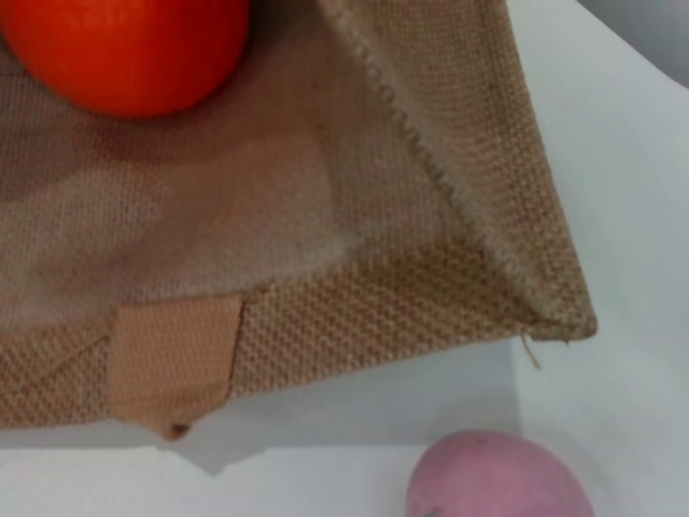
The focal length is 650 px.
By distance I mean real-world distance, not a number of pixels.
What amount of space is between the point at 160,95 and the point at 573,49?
0.177 meters

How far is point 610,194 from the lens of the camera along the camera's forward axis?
25.8cm

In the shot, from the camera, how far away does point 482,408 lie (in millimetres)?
219

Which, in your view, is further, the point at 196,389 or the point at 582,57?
the point at 582,57

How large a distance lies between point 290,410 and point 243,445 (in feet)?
0.058

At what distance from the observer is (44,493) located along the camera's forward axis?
19.3 cm

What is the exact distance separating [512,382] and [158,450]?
11.8cm

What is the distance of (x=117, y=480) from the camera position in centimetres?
19.7

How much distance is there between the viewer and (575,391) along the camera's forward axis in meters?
0.226

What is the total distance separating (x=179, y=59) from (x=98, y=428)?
0.381 feet

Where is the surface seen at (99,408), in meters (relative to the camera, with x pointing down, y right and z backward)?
(0.041, -0.070, -0.181)

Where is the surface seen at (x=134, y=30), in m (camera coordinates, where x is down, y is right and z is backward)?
(-0.067, -0.063, -0.191)

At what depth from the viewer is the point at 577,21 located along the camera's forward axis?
0.955 feet

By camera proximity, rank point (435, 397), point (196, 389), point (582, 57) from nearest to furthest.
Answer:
point (196, 389) → point (435, 397) → point (582, 57)

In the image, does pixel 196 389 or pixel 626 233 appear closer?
pixel 196 389

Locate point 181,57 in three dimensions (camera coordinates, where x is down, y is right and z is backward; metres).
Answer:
(-0.062, -0.053, -0.203)

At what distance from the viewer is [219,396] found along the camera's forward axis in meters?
0.169

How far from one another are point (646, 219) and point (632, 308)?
0.039 m

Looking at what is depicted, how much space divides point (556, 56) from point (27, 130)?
0.211m

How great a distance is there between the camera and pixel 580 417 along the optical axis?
22.3cm

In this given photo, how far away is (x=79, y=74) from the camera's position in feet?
0.659

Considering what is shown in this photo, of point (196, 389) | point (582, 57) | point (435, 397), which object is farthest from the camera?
point (582, 57)
